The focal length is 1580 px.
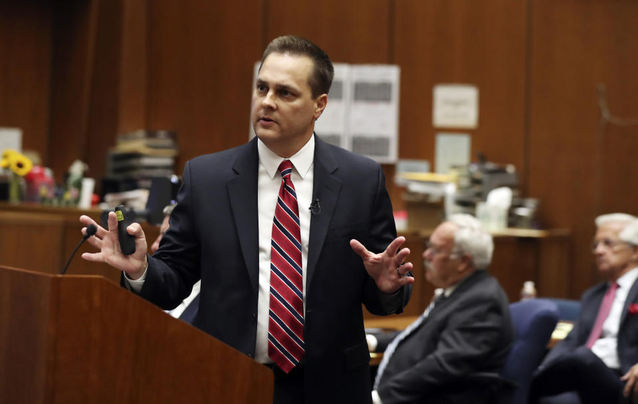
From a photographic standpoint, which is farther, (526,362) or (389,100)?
(389,100)

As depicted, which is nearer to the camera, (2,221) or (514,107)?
(2,221)

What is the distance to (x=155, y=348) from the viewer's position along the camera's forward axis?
9.51 ft

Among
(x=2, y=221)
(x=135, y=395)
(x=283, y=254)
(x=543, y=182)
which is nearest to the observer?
(x=135, y=395)

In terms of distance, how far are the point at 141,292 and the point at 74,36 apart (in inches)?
375

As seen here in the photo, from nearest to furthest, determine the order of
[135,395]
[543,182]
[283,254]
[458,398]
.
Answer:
[135,395]
[283,254]
[458,398]
[543,182]

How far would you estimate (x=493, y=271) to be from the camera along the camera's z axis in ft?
33.7

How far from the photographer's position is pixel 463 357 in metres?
6.35

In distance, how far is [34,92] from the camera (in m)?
13.1

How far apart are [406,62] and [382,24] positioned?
0.33 meters

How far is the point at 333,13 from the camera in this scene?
11687mm

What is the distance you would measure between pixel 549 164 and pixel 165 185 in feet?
22.0

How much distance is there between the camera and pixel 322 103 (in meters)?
3.93

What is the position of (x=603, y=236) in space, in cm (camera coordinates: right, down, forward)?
(151, 18, 843)

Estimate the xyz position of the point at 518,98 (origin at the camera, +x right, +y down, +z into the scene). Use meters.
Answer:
(1.45, -0.75, 11.50)

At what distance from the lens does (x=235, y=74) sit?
39.2 feet

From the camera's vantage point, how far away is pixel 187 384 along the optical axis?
2969 mm

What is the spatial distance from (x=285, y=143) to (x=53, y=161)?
31.1ft

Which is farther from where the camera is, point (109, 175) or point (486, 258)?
point (109, 175)

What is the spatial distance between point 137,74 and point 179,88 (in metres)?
0.34

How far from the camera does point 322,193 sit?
3742 millimetres

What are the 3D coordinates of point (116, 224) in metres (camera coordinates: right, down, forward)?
(-0.43, 0.05, 3.33)
